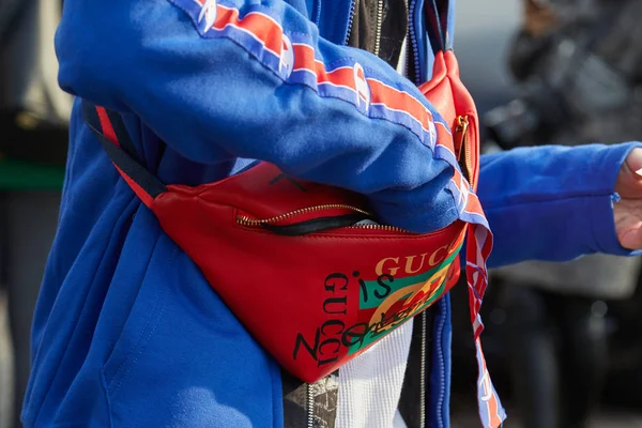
Any idea how far the bag zipper pocket at (316, 223) is from the black webbing strap at (122, 151)?
0.22 meters.
Is the red belt bag more than 2 meters from where the picture was taken? Write 1 for yes and 0 for no.
0
Estimate how far from the lens the bag zipper pocket at (316, 223) is.
1.44 meters.
How far back from the lens is the black webbing strap at (122, 151)?
1.48 meters.
Tell me how far into the scene the spot at (444, 163) sits, measured from the camera.
1.44 meters.
Give me the depth of the spot at (156, 286).
1.42 meters.
In this picture, how far from the camera is the spot at (271, 344)?
1.46 meters.
